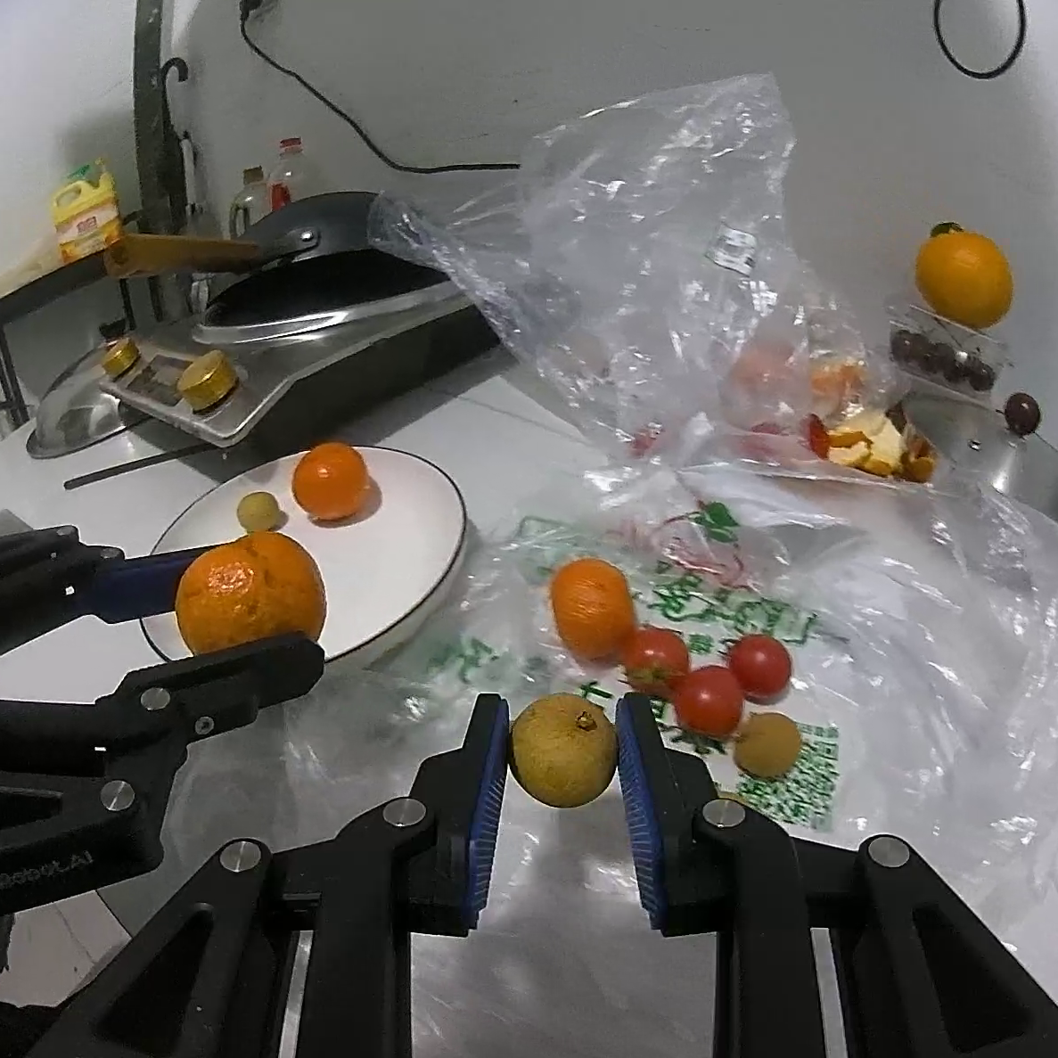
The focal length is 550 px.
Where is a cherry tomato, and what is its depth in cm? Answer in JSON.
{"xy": [709, 703], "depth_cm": 19.6}
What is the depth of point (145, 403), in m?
0.324
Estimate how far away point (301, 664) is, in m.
0.127
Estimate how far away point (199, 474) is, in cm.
35.5
